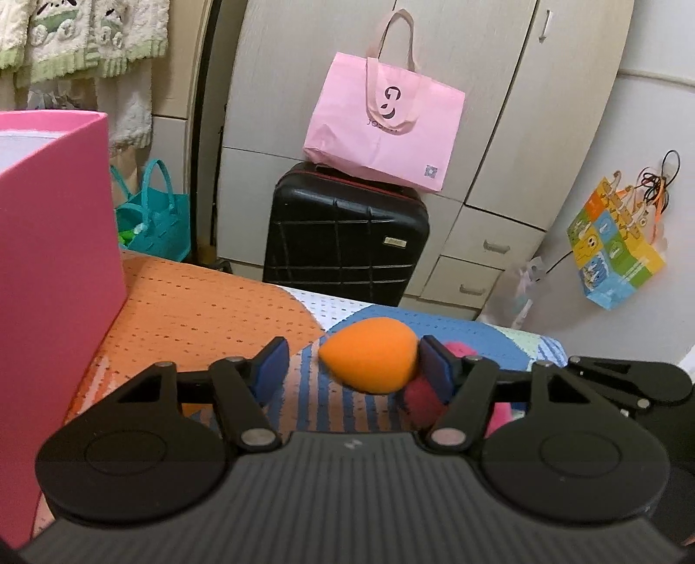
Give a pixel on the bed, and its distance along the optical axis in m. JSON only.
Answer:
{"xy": [196, 304], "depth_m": 0.177}

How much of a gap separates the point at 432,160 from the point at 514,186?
1.168 feet

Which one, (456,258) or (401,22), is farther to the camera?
(456,258)

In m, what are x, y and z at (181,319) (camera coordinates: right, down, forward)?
(-0.096, 0.029, 0.165)

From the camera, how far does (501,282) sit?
3.392 feet

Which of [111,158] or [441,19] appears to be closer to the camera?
[441,19]

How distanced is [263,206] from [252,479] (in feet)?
2.974

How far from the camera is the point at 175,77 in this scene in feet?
2.457

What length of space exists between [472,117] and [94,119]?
83.6 centimetres

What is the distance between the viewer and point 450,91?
2.073 ft

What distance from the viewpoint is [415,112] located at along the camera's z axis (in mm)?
642

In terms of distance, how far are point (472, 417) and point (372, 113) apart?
0.681 meters

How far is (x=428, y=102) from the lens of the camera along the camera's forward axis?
638 millimetres

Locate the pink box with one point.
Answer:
[52, 260]

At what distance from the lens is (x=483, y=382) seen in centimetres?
8.3

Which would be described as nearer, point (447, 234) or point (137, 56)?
point (137, 56)

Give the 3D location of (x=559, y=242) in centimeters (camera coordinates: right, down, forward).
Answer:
(66.8, -8.0, 88.3)

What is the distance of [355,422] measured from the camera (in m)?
0.147

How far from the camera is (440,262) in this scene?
3.342ft

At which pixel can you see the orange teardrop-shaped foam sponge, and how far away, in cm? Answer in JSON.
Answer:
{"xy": [372, 360], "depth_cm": 13.6}
